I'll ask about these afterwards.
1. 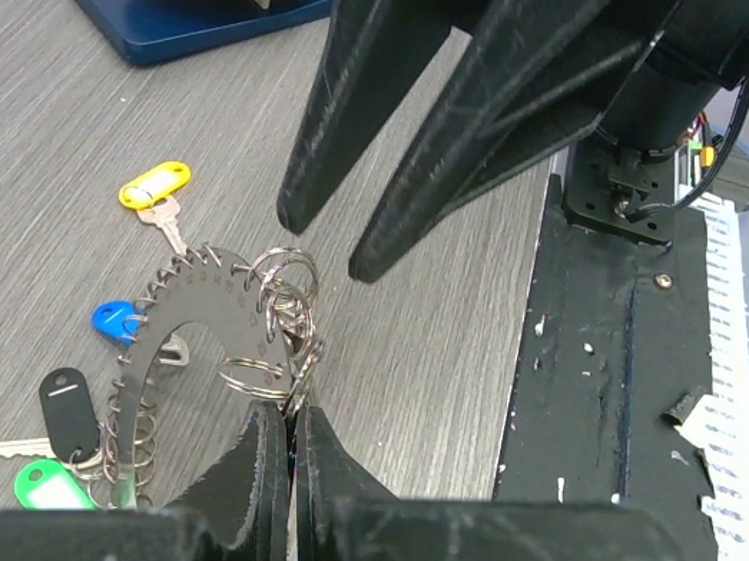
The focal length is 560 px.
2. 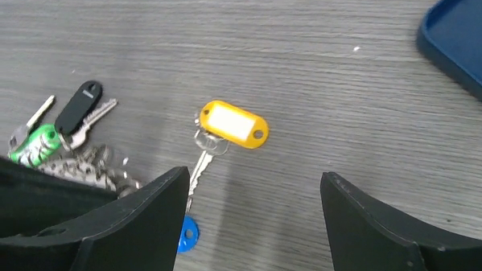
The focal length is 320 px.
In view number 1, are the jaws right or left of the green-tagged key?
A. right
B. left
A.
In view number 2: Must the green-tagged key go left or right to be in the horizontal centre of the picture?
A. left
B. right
B.
